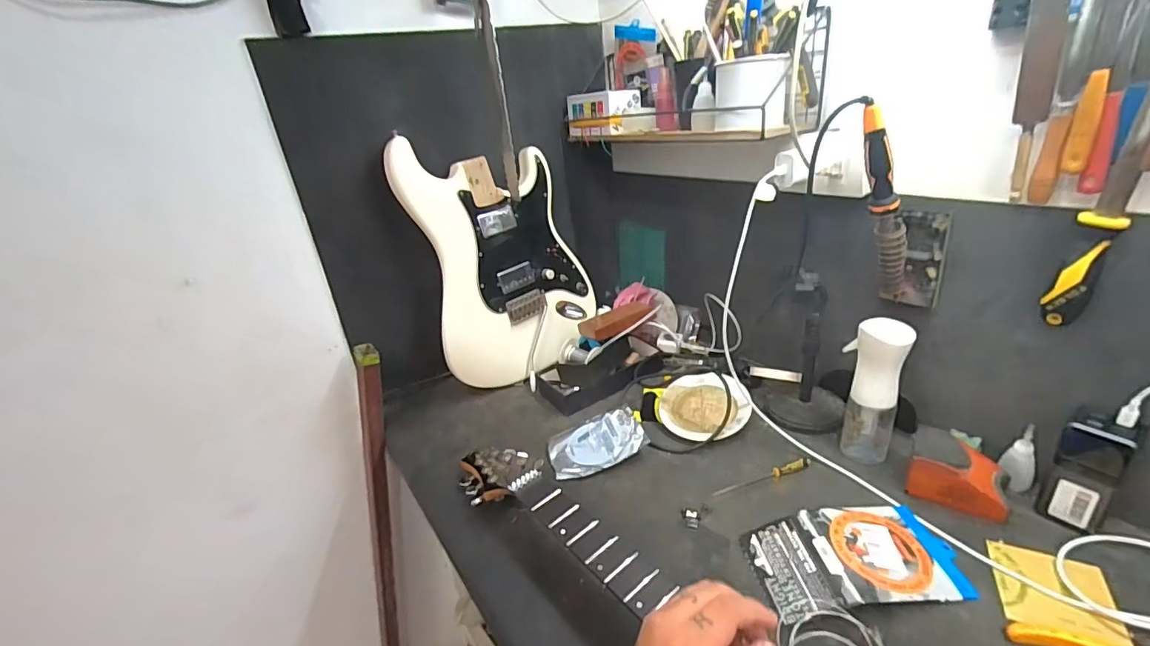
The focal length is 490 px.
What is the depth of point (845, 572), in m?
0.506
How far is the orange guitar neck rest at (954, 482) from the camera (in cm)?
58.2
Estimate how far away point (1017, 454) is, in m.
0.561
